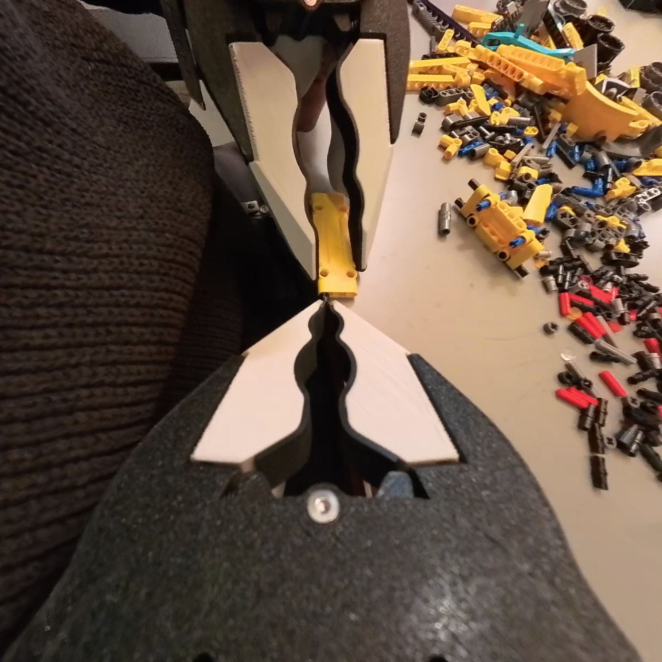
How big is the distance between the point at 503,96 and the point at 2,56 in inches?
12.65

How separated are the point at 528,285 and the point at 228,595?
0.723ft

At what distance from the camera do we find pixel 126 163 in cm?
10.1

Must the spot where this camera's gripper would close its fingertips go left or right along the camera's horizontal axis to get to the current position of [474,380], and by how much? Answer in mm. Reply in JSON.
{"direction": "right", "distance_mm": 82}

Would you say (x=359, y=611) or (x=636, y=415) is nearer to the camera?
(x=359, y=611)

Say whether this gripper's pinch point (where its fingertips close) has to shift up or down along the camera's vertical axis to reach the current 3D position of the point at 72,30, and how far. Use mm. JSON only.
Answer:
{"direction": "up", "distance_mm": 105}

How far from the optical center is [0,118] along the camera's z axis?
7.5cm

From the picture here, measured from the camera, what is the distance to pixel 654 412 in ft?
0.521

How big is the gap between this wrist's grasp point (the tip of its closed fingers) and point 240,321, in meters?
0.052

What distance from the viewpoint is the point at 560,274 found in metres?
0.189

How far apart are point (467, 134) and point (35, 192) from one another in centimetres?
27.5

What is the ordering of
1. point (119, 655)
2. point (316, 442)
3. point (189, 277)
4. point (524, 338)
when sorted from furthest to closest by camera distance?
point (524, 338) > point (316, 442) > point (189, 277) > point (119, 655)

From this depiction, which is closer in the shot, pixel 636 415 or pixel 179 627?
pixel 179 627

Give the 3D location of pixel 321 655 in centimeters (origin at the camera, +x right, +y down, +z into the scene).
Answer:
(-0.1, 4.3, 3.7)

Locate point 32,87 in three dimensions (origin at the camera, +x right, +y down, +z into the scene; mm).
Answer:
(-91, -74, 84)

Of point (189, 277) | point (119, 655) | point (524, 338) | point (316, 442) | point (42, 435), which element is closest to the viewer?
point (119, 655)

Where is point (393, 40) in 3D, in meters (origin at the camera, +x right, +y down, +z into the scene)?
(0.028, -0.132, 0.126)

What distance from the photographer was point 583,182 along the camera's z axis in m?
0.234

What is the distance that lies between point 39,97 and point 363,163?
0.119 metres

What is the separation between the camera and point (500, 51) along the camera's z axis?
0.845ft

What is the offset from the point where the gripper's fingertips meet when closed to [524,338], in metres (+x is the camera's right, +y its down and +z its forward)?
(0.121, 0.019, 0.021)

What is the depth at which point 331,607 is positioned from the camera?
1.60 inches

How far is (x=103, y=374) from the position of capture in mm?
74

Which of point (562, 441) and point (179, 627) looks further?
point (562, 441)

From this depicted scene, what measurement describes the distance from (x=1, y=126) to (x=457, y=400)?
0.480 feet

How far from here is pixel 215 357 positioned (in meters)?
0.138

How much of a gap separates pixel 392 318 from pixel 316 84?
142mm
